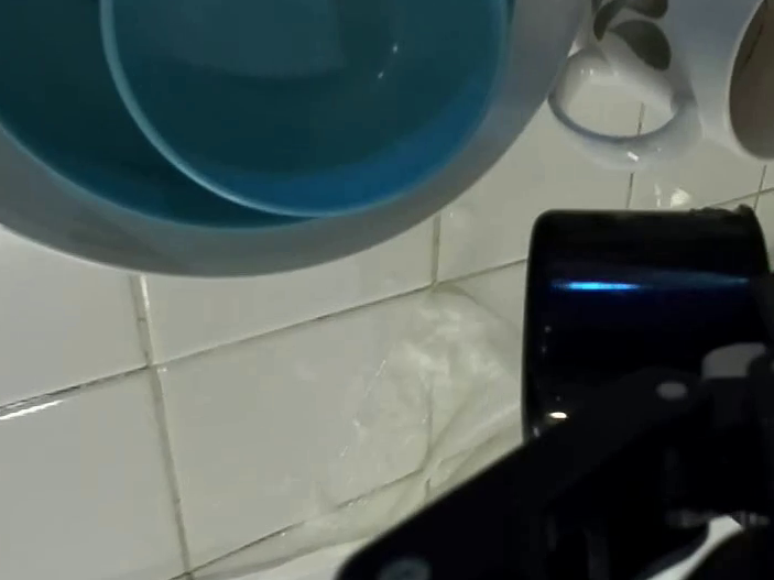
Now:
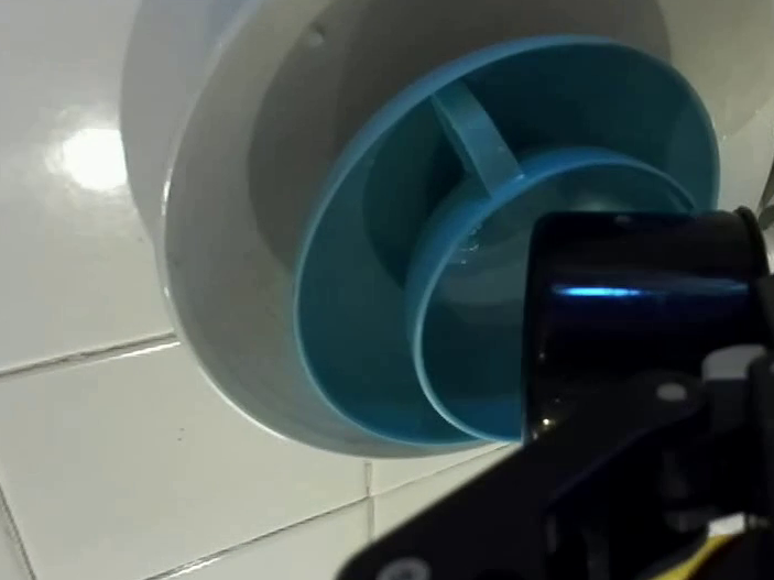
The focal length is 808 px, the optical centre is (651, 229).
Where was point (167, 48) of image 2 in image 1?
out of view
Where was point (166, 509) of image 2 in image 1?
out of view
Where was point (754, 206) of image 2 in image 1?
[581, 0]
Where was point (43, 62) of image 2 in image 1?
out of view
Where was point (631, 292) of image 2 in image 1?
moved
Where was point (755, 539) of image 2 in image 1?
on the gripper
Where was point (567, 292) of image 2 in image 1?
moved
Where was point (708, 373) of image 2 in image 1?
on the gripper
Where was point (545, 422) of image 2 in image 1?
on the gripper
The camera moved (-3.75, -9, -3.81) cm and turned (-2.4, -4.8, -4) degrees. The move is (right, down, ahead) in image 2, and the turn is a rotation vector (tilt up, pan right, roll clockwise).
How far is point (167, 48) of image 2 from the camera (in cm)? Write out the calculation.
Same point in image 1: out of view, so can't triangulate
Depth by eye ≈ 20.6 cm
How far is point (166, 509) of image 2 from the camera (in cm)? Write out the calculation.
Same point in image 1: out of view, so can't triangulate
Depth by eye ≈ 28.6 cm
